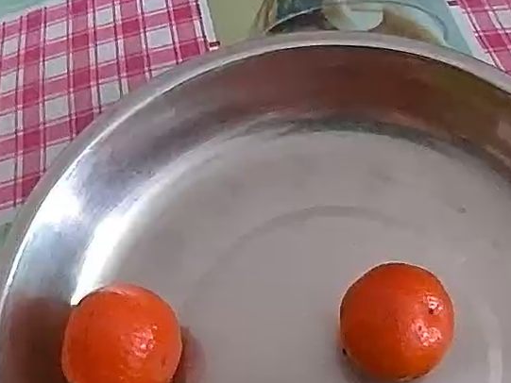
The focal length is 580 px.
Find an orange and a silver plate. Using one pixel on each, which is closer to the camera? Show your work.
Orange: pixel (398, 309), depth: about 16.7 cm
Silver plate: pixel (261, 174), depth: about 21.9 cm
Comparison: 16.7 < 21.9
Answer: orange
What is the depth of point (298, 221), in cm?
21.2
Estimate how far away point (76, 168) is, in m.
0.192
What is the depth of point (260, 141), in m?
0.221
